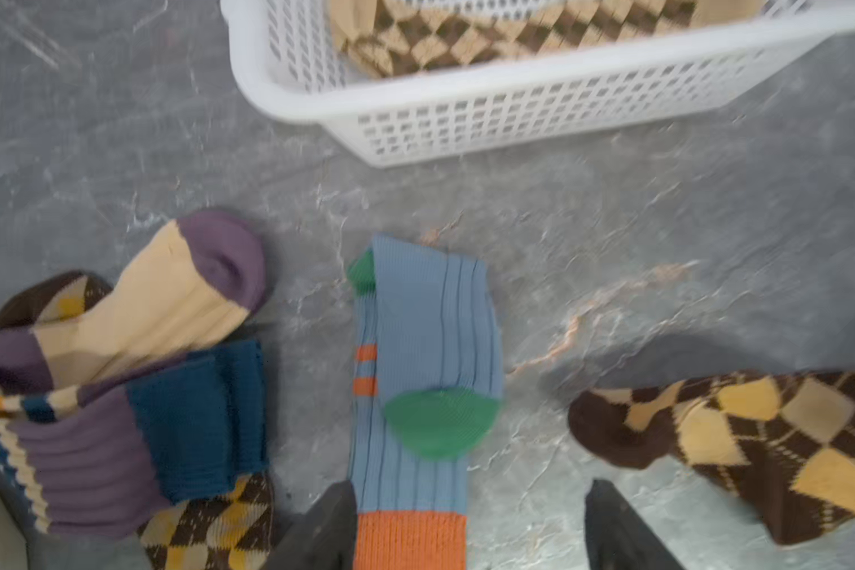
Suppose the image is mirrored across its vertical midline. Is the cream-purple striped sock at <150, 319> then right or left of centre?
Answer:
right
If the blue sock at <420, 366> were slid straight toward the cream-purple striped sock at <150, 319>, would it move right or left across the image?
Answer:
left
